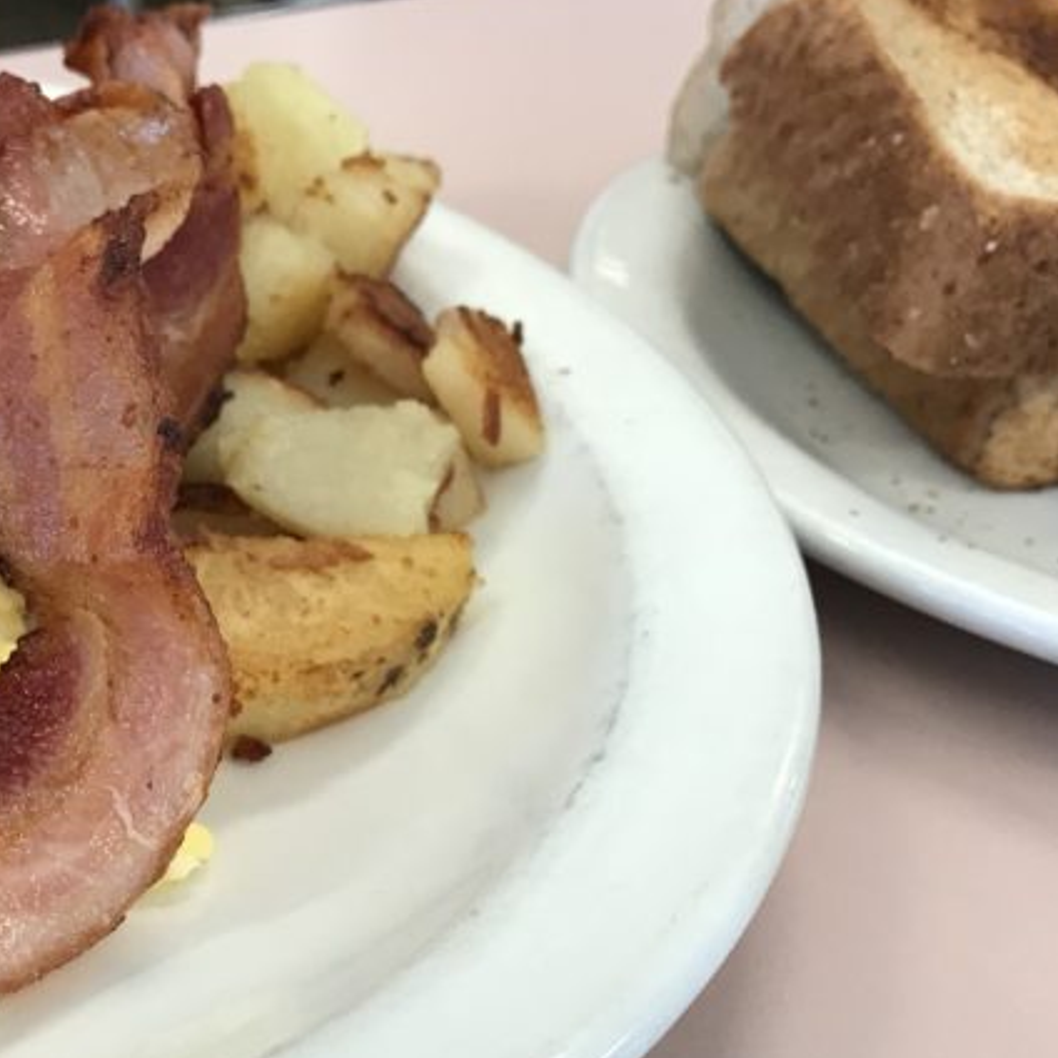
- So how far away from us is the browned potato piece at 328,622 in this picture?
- Depth: 34.4cm.
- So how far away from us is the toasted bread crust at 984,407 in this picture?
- Depth: 42.7cm.
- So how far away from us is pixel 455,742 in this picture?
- Depth: 34.7cm.
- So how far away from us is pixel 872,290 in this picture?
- Depth: 43.3cm.
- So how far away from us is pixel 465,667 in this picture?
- Depth: 35.8cm.
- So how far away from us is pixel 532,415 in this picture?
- Depth: 37.8cm.
